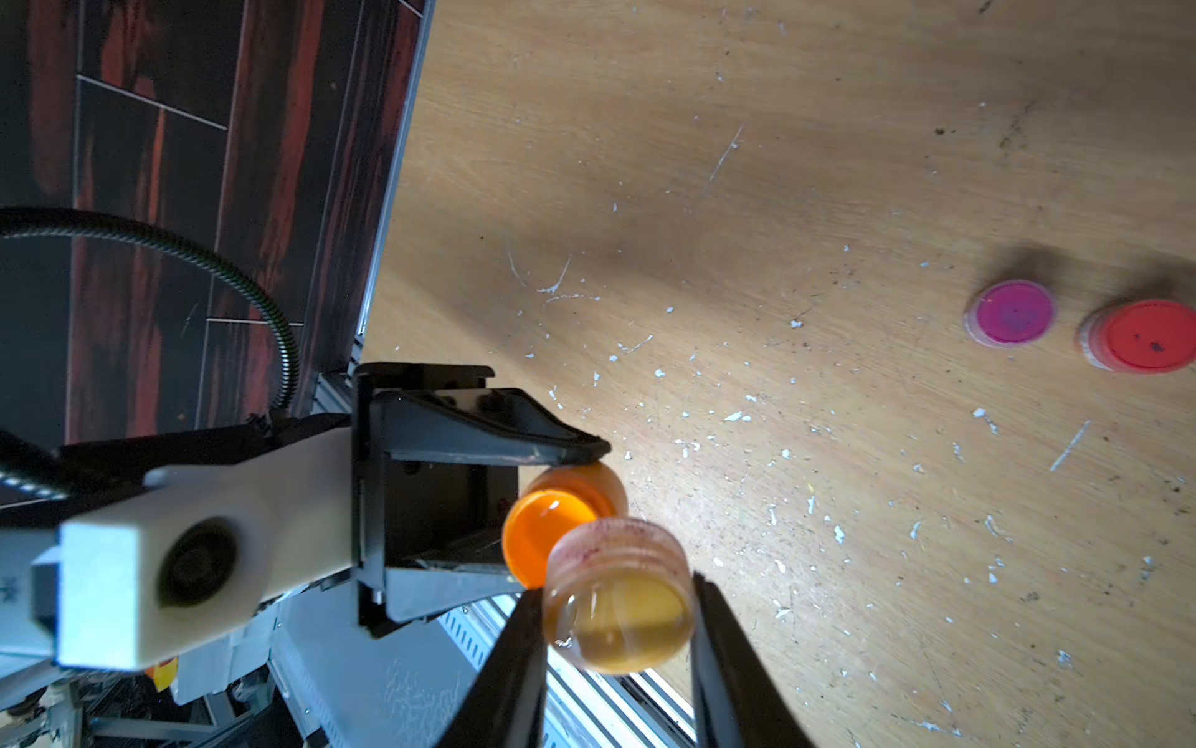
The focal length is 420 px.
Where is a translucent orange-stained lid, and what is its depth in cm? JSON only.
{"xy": [617, 596], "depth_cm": 7.9}
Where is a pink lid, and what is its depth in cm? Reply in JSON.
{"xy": [1010, 321], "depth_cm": 21.9}
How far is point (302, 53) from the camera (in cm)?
53.2
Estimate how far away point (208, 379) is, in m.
0.596
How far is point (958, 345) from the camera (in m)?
0.257
